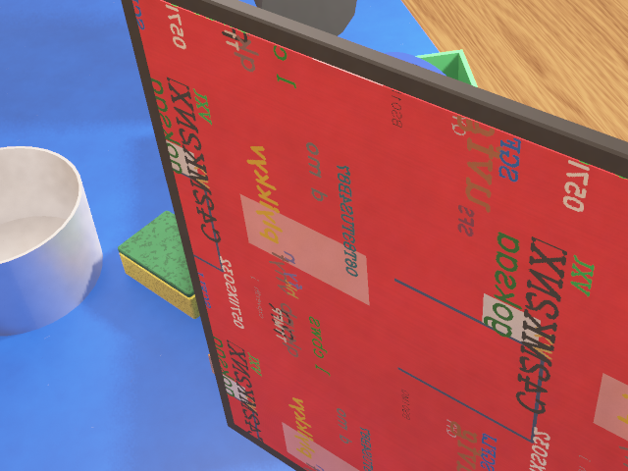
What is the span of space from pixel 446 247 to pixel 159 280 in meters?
0.553

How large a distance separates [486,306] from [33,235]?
0.707 meters

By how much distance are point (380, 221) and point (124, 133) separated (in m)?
0.761

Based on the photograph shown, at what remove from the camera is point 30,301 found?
909 mm

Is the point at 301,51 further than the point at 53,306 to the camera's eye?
No

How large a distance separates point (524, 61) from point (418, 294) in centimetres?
244.5

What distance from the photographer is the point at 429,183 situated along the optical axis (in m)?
0.394

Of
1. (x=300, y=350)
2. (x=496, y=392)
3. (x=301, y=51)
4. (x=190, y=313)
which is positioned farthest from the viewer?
(x=190, y=313)

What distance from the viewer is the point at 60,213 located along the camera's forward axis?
40.72 inches

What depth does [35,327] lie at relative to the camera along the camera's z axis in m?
0.932

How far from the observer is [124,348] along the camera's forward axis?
2.979ft

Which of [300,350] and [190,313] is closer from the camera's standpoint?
[300,350]

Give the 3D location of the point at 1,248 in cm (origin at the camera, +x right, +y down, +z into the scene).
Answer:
(-32.2, 1.4, 101.3)

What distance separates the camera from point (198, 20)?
427 mm

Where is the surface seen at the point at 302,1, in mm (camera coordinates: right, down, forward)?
(-12, -244, 1025)

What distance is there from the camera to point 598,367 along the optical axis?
0.396 meters

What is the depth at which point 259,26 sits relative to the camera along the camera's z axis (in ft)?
1.323

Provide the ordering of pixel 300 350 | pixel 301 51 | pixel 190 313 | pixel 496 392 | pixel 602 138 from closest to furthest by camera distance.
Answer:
1. pixel 602 138
2. pixel 301 51
3. pixel 496 392
4. pixel 300 350
5. pixel 190 313

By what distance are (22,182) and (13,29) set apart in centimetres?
39.9

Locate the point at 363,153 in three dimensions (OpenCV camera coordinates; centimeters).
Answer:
(2.1, -3.4, 40.9)

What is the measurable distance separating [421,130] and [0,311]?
63.3cm

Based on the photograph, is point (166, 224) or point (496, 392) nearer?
point (496, 392)

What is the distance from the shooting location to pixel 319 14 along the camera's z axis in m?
1.040
